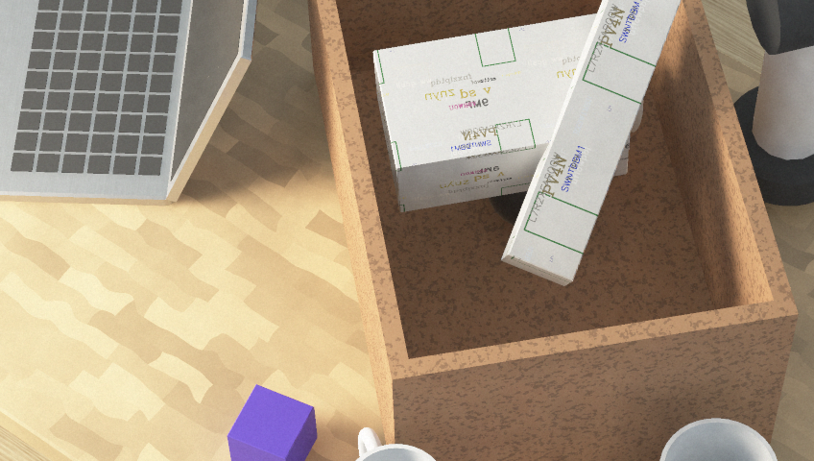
What's the camera depth reading for the cube at [273, 428]? Tell me briefly.
Around 1.65 meters.
Work out how far the box at [476, 109] is from the camera's viewpoint. Answer in a sentence.
I'd say 1.63 meters.
Between the surface at [91, 71] and the surface at [608, 72], what's closest to the camera? Tell me briefly.
Should be the surface at [608, 72].
distance from camera to the surface at [400, 253]? Tell me briefly.
Estimated at 1.77 meters.
Please report the distance between the lens and the surface at [480, 222]. Answer in a sentence.
I'd say 1.78 meters.
Can you tell how far the surface at [684, 248] is from the camera? Tell me briefly.
About 1.77 meters.
Compute the depth of the surface at [290, 159] in camera coordinates. Tell me briefly.
Roughly 1.82 meters.
